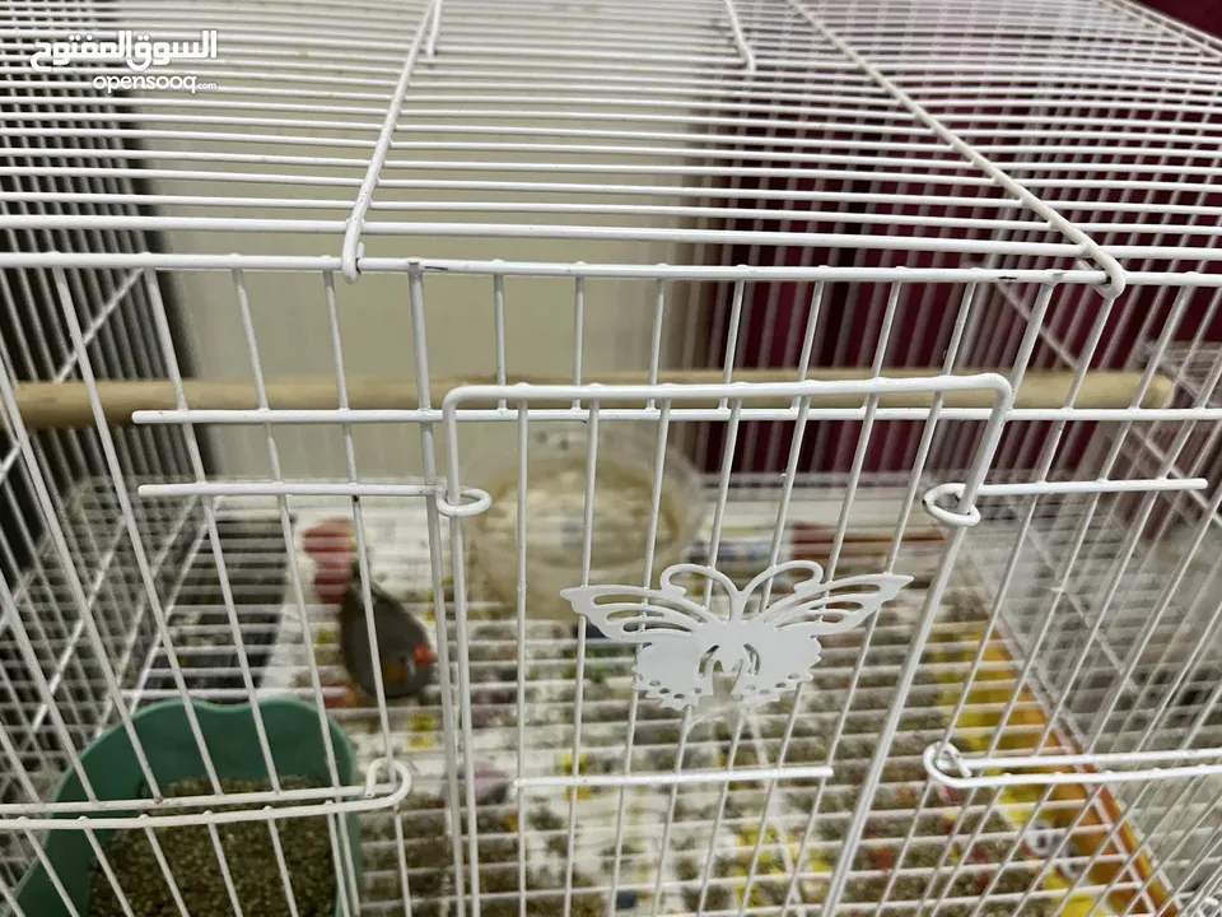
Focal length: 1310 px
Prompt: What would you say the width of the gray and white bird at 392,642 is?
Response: 3.8cm.

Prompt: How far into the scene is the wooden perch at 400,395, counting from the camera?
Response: 44.6cm.

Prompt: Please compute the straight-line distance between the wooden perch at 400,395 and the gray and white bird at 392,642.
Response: 16.8cm.

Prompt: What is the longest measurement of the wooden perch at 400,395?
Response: 38.4cm.

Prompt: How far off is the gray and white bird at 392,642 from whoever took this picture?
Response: 57.7cm.

